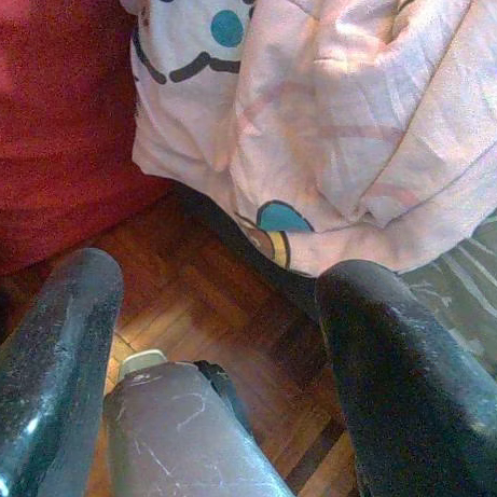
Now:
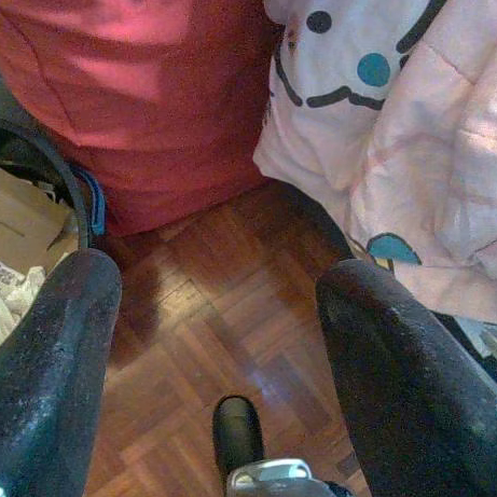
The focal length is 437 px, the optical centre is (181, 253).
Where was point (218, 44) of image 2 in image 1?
[72, 32]
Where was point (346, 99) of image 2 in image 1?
[207, 67]
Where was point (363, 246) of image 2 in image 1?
[253, 221]
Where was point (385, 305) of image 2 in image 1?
on the gripper
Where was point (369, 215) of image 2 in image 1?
[251, 183]
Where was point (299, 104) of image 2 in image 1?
[163, 81]
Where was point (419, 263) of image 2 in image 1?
[312, 230]
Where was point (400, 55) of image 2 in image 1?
[247, 7]
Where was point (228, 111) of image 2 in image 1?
[99, 113]
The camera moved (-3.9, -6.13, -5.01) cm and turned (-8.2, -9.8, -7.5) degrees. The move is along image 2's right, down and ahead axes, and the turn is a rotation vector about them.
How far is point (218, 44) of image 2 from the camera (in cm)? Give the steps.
Match in image 1: (72, 32)
Lens distortion: small
Without the rotation = (72, 32) rotated by (8.2, 9.8, 7.5) degrees = (178, -55)
Disparity in y = -55 − 44 = -99 px
Pixels from centre = -55 − 253 = -308 px
Depth = (focal length × move down − pixels from centre × move ahead) / disparity = (437 × (-6.13) − (-308) × (-5.01)) / (-99) = (-2678.81 − 1543.08) / (-99) = -4221.89 / (-99) = 42.6 cm
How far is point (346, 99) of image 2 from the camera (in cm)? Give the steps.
Match in image 1: (207, 67)
Lens distortion: small
Without the rotation = (207, 67) rotated by (8.2, 9.8, 7.5) degrees = (320, -9)
Disparity in y = -9 − 99 = -108 px
Pixels from centre = -9 − 253 = -262 px
Depth = (focal length × move down − pixels from centre × move ahead) / disparity = (437 × (-6.13) − (-262) × (-5.01)) / (-108) = (-2678.81 − 1312.62) / (-108) = -3991.43 / (-108) = 37.0 cm
